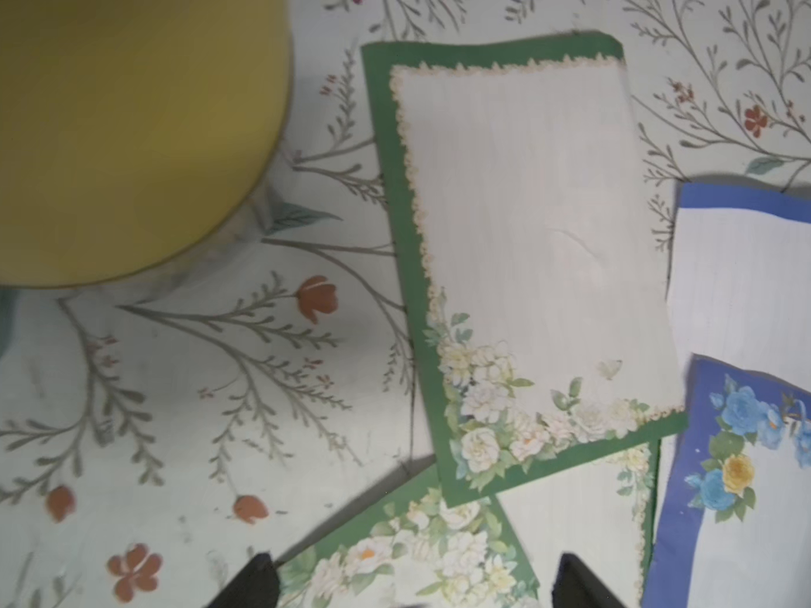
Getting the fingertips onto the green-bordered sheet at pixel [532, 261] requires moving 2.0 inches right, 1.7 inches up and 4.1 inches forward.
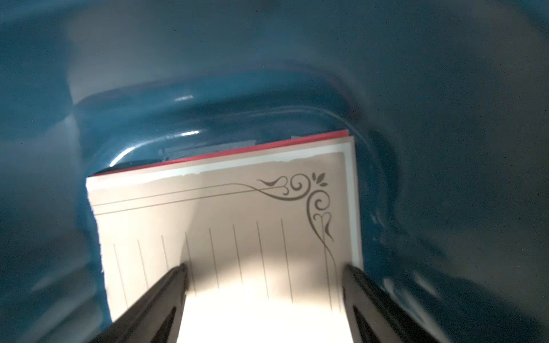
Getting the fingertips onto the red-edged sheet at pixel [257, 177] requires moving 0.2 inches left, 1.7 inches up and 0.7 inches forward.
